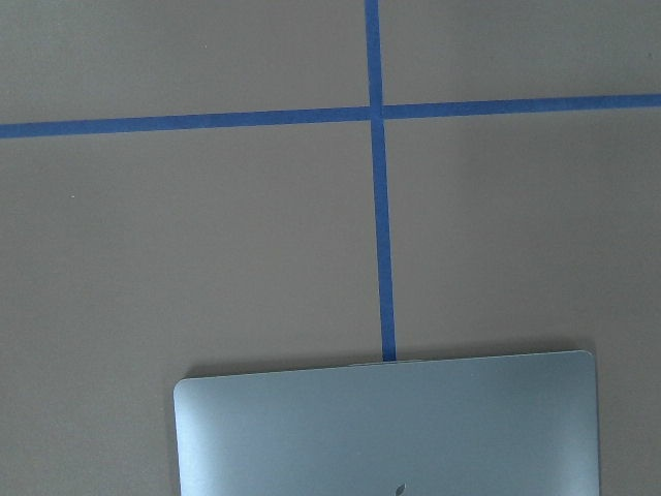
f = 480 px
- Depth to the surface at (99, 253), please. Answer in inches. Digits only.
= 13.6
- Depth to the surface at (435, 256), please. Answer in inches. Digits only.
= 13.9
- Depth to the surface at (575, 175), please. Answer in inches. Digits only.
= 13.9
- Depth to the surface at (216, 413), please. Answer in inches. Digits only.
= 13.5
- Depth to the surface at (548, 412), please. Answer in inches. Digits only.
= 13.7
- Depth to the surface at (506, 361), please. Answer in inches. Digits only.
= 13.6
